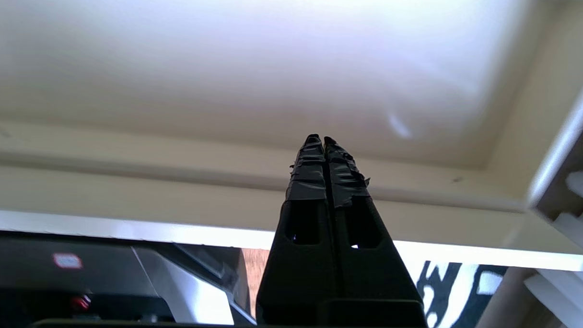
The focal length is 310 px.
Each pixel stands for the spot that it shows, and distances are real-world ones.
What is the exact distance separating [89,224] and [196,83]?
0.484 ft

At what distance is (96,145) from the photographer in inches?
11.52

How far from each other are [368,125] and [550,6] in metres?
0.18

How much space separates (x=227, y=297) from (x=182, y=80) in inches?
14.21

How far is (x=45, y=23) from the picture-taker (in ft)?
0.86

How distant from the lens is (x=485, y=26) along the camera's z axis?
26.9cm

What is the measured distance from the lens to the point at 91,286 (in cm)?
44.5

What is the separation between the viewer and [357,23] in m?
0.27

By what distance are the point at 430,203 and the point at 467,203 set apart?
0.04 meters

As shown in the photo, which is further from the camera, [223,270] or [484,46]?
[223,270]

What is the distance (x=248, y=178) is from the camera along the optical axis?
0.28m

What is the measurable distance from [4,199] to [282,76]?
241 mm

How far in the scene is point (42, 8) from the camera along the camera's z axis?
257 mm

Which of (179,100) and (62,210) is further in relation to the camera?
(179,100)

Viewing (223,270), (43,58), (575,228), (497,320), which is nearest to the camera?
(43,58)

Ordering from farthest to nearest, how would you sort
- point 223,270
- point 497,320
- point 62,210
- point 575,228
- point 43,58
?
point 497,320, point 575,228, point 223,270, point 43,58, point 62,210

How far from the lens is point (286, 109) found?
0.991ft

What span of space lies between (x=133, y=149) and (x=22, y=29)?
132 mm

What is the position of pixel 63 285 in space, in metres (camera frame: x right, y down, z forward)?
(-0.332, 0.176, 0.443)

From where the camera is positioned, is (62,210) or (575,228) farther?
(575,228)

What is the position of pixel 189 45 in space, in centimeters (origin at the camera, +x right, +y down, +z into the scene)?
(-9.0, -10.4, 27.3)

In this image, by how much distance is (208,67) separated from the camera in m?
0.28

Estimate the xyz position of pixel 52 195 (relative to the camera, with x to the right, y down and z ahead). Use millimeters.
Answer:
(-188, 25, 241)
